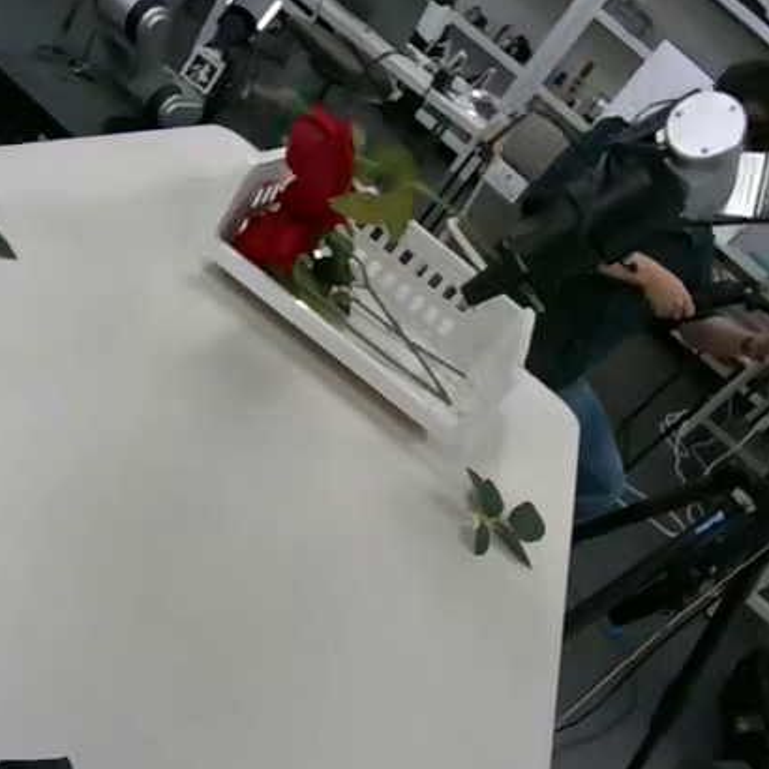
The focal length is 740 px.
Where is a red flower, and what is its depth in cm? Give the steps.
Position in the image: (321, 154)
Edge pixels: (269, 267), (343, 121)
Apparent span = sqrt((343 - 269)^2 + (267 - 121)^2) = 164 px
Real span: about 16.6 cm
Distance from the camera = focal length * real span / apparent span = 740 * 16.6 / 164 = 74.9 cm
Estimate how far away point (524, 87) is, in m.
5.361
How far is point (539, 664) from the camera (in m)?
0.655
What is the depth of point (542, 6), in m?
5.232
